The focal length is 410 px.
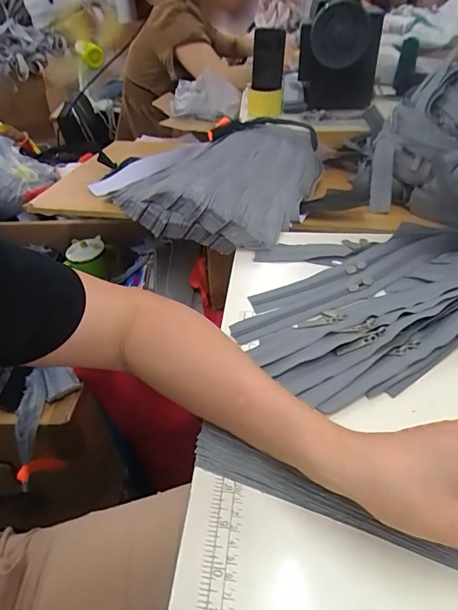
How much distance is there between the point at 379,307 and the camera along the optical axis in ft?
1.460

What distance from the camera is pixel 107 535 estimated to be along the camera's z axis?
477 mm

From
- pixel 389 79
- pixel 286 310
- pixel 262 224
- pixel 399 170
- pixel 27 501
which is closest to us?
pixel 286 310

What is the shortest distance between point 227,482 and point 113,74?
2071 millimetres

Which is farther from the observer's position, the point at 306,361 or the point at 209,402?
the point at 306,361

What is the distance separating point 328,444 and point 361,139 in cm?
72.9

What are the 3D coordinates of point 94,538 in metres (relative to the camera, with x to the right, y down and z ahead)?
(-0.155, 0.270, 0.476)

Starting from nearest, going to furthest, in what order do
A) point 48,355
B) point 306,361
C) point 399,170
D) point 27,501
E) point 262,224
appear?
1. point 48,355
2. point 306,361
3. point 262,224
4. point 399,170
5. point 27,501

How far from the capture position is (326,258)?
1.713 feet

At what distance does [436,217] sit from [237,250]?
0.970ft

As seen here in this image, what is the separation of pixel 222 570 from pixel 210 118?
96.5 cm

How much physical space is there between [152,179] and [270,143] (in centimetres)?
21.2

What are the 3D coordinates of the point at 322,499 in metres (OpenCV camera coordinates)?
(0.068, 0.142, 0.301)

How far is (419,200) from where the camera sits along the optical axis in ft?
1.997

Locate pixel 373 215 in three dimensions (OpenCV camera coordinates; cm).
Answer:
(21.7, -13.4, 61.9)

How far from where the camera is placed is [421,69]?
3.607ft

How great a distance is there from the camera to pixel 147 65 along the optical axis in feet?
3.978

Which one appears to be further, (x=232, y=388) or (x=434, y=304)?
(x=434, y=304)

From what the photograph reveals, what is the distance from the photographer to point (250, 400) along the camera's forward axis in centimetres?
29.9

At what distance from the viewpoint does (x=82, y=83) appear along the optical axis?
5.691ft

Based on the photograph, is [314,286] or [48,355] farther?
[314,286]

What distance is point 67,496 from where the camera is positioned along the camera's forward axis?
765 millimetres

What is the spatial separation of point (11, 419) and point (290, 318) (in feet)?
1.500
